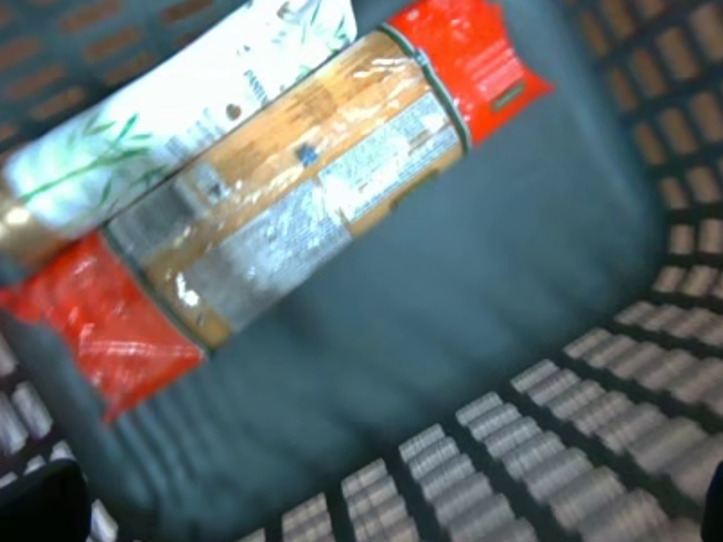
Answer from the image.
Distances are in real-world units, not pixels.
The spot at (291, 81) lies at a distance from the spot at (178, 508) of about 0.24 m.
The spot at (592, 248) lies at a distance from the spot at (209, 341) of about 0.23 m.
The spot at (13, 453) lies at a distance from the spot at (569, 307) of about 0.30 m.
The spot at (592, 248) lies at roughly 0.35 m from the camera.
